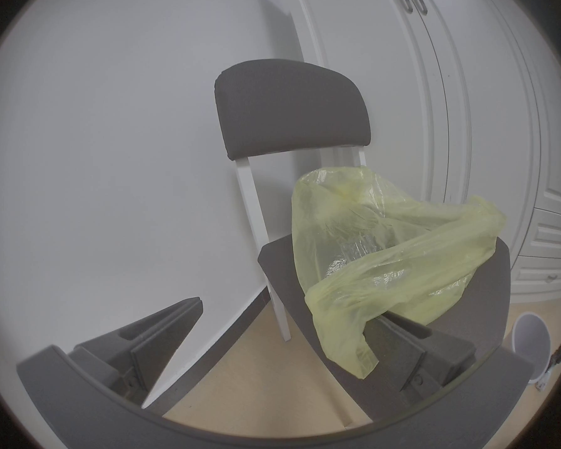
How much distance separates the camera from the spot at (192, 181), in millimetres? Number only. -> 387
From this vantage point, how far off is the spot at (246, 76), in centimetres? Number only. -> 21.9
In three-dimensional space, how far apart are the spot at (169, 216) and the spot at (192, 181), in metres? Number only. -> 0.110
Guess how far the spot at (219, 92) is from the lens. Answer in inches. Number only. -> 8.4
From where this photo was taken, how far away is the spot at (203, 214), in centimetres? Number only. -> 42.8
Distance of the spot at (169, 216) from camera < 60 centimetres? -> yes
